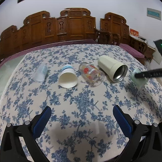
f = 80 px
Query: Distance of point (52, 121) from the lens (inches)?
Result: 7.7
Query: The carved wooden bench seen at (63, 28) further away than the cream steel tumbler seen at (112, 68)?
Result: yes
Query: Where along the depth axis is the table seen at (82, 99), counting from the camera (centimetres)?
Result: 25.5
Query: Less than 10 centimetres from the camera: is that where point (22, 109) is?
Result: no
